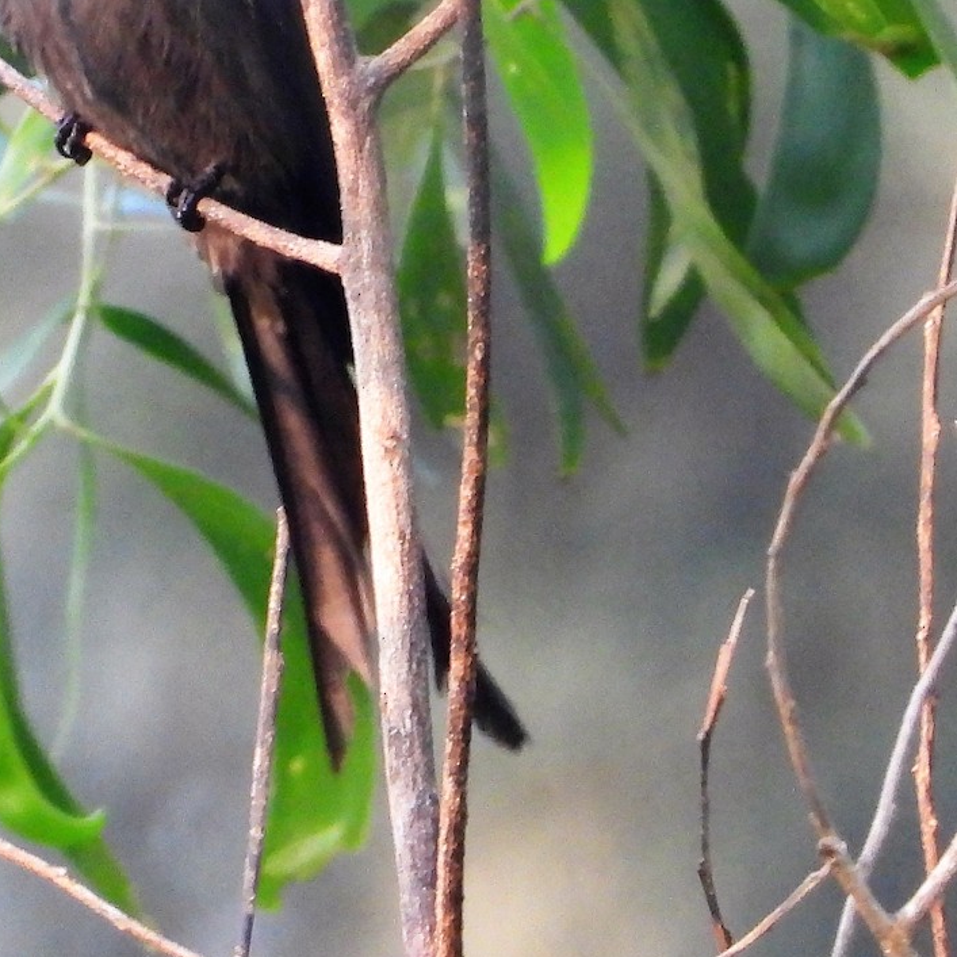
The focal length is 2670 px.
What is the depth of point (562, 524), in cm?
85.4
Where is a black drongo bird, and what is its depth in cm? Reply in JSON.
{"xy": [203, 118], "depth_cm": 68.1}
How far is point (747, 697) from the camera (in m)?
0.830
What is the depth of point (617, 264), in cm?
86.8
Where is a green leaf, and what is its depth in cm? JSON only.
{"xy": [696, 215], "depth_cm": 60.3}
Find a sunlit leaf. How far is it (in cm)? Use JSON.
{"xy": [299, 732], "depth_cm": 69.0}
